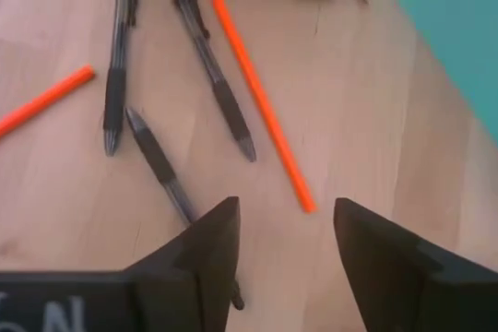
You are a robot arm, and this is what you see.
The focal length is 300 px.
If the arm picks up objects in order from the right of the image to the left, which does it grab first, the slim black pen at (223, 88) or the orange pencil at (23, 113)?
the slim black pen
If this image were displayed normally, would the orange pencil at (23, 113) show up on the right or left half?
left
